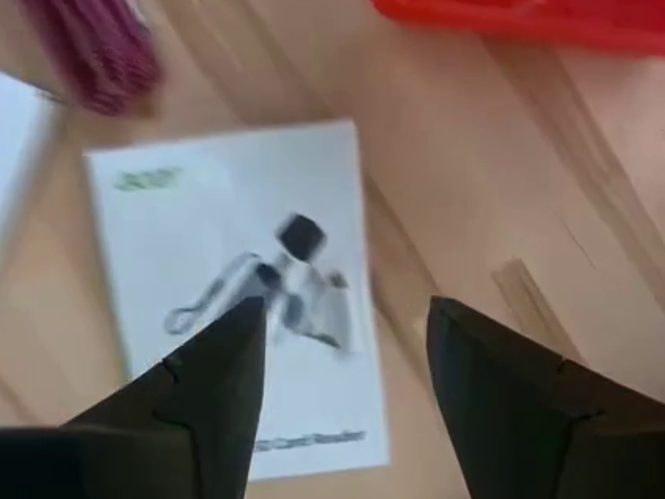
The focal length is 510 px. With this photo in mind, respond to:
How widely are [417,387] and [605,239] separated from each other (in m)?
0.082

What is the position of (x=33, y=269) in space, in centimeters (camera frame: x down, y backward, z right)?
(0.7, -17.5, -10.5)

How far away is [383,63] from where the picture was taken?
166 millimetres

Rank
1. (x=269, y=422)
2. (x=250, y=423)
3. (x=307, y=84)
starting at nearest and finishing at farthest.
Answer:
(x=250, y=423) < (x=307, y=84) < (x=269, y=422)

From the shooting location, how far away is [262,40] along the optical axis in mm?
163

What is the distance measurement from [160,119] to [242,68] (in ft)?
0.105

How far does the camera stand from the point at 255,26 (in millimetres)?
163

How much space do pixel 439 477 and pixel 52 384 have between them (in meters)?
0.145

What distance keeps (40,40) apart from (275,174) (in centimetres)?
8.9

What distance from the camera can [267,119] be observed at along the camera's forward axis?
0.168 metres

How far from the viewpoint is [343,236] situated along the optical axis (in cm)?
17.5

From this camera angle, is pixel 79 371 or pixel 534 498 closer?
pixel 534 498

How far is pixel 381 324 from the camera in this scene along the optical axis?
181mm

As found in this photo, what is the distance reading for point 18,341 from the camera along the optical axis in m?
0.179

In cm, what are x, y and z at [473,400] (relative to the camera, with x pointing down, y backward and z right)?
(2.4, -8.4, 2.2)

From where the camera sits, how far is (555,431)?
2.45 inches

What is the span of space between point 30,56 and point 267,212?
0.307ft

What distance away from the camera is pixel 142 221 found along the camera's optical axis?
6.80 inches

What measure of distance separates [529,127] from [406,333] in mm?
80

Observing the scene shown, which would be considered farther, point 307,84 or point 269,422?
point 269,422

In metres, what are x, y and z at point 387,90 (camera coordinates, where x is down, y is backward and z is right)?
(-0.052, -0.167, 0.018)

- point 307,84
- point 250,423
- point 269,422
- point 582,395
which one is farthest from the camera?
point 269,422

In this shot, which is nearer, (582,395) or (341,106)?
(582,395)
